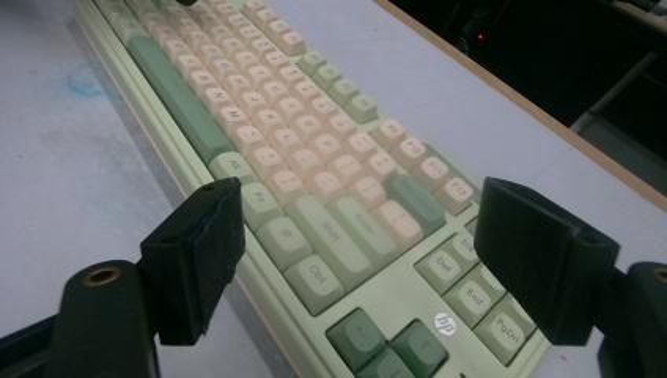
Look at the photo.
Q1. What gripper opening do I need for the Ctrl key at [315, 285] in cm?
A1. 1.7

